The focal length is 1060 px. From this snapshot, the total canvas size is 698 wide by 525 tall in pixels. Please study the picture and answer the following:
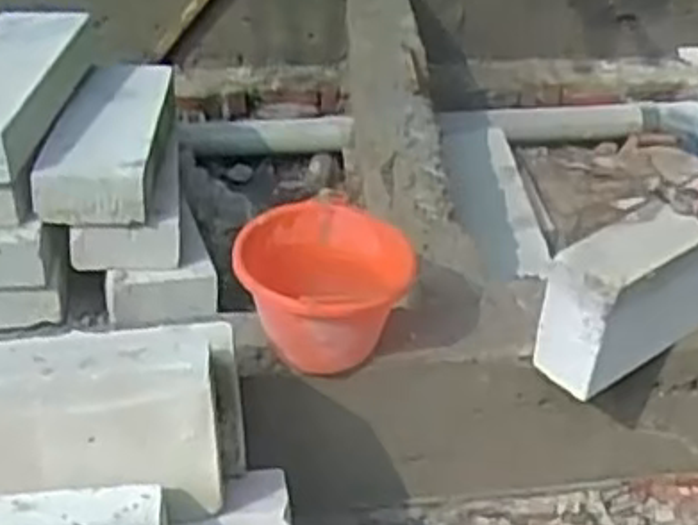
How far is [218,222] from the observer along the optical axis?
7.320 ft

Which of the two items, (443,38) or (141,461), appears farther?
(443,38)

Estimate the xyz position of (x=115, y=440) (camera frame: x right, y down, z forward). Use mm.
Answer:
(-265, 202, 1195)

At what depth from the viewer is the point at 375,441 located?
155.2 centimetres

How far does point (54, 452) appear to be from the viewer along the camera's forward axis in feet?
3.902

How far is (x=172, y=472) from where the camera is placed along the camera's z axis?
1.222 m

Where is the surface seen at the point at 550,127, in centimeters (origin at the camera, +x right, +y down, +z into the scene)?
(47.2, -31.5, 249.9)

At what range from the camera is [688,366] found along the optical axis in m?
1.548

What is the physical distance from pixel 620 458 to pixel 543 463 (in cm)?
11.9

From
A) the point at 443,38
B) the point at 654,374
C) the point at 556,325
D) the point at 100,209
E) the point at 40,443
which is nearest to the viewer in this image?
the point at 40,443

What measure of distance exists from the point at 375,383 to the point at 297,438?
148 mm

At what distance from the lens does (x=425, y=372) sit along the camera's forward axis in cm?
146.3

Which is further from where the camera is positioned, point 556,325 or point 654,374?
point 654,374

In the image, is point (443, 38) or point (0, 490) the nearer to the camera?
point (0, 490)

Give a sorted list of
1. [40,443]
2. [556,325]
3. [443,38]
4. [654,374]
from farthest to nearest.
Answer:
[443,38] > [654,374] > [556,325] > [40,443]

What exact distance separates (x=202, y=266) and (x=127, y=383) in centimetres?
66.5

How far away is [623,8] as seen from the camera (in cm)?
254.1

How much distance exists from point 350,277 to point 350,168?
1.010 meters

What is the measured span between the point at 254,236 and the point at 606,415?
58.3cm

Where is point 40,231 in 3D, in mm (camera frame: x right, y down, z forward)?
(-507, -51, 1733)

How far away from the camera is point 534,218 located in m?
2.167

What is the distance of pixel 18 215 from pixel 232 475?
2.126 ft

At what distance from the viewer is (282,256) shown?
4.633 ft
